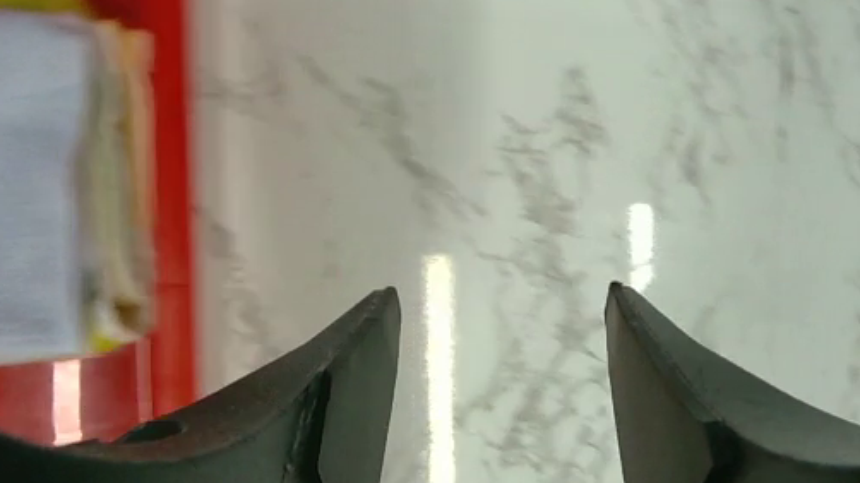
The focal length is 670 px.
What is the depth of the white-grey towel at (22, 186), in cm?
22.1
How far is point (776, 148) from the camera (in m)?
0.43
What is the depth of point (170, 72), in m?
0.28
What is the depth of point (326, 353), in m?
0.10
